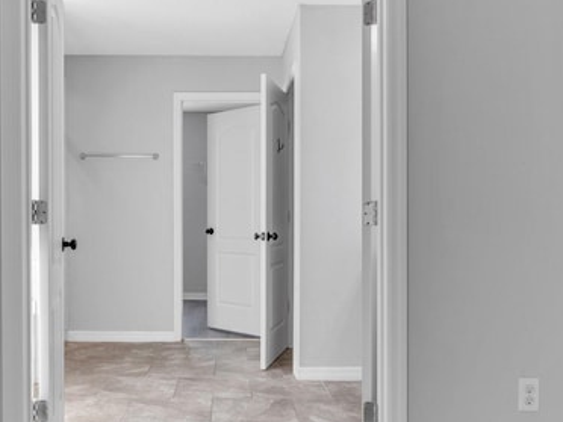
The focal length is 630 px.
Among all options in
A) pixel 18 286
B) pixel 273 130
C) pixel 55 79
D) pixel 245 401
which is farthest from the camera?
pixel 273 130

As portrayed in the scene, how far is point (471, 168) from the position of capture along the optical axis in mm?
2182

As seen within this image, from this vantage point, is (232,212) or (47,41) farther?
(232,212)

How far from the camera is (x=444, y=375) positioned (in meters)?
2.16

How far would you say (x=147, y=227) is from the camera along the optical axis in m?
5.37

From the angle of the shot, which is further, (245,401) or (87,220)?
(87,220)

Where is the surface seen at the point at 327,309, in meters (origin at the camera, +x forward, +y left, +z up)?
(4.18, -0.30, -0.65)

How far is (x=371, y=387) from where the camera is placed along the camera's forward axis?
2.25 m

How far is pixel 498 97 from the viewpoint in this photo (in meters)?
2.19

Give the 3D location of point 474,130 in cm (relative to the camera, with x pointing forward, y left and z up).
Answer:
(218, -64, 27)

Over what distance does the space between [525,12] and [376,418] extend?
147 cm

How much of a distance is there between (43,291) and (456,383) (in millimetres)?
1472

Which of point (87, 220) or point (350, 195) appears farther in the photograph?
point (87, 220)

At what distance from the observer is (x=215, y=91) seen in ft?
17.9

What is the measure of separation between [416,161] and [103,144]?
3762 mm

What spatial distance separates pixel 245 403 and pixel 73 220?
101 inches

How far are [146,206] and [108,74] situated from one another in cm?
118

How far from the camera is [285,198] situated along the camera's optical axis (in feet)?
16.4

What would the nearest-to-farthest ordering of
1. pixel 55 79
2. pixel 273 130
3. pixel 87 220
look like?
pixel 55 79 → pixel 273 130 → pixel 87 220

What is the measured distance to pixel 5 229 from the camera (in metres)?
2.02

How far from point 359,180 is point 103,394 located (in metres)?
2.11

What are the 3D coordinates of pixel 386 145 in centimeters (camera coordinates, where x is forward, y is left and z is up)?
(215, -35, 22)

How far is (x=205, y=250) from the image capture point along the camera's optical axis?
8354mm
